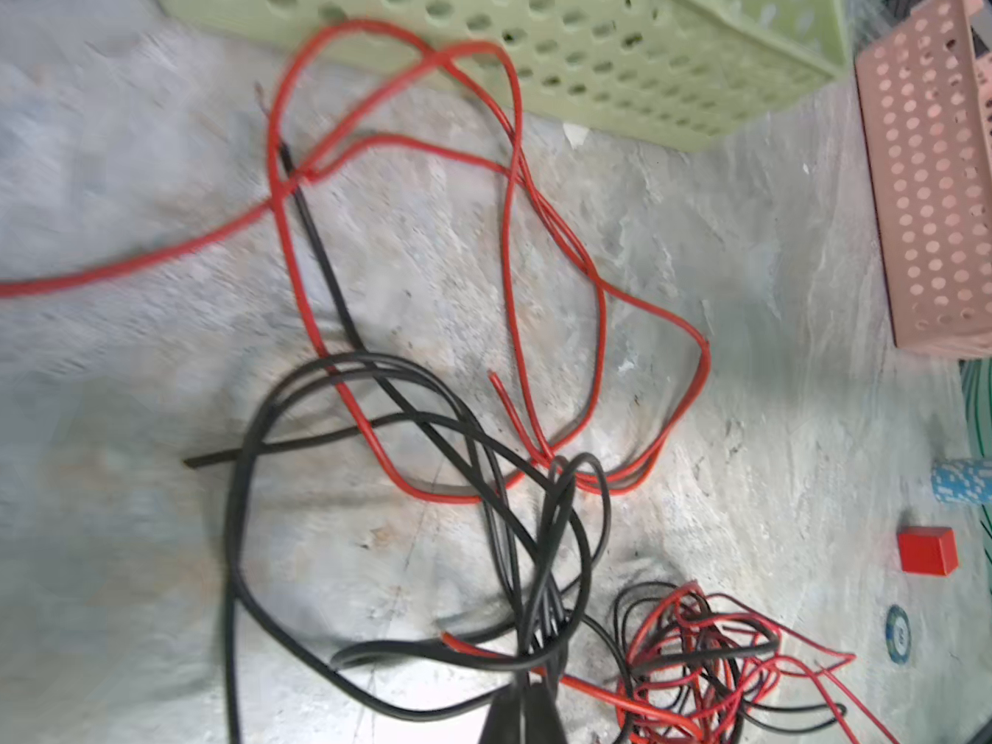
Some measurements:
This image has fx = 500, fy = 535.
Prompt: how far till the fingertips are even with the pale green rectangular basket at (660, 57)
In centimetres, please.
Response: 17 cm

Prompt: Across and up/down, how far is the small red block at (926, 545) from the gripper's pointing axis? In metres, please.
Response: 0.32 m to the right and 0.17 m down

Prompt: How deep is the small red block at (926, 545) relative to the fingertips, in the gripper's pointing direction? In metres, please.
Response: 0.25 m

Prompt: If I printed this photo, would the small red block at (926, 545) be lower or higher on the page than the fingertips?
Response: higher

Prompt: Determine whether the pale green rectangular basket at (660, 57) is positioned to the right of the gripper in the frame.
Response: yes

